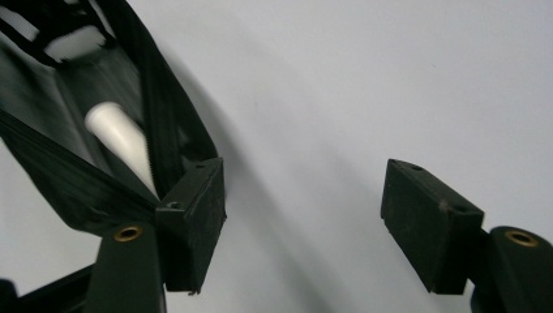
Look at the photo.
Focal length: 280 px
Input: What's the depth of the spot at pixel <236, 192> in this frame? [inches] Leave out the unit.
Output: 7.1
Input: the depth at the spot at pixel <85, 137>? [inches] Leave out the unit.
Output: 8.0
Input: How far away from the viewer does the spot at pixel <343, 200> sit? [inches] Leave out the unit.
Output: 6.8
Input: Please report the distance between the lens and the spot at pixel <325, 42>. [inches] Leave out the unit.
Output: 9.5
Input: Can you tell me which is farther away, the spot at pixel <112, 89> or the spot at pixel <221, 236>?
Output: spot at pixel <112, 89>
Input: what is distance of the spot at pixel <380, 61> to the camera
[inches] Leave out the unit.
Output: 9.0
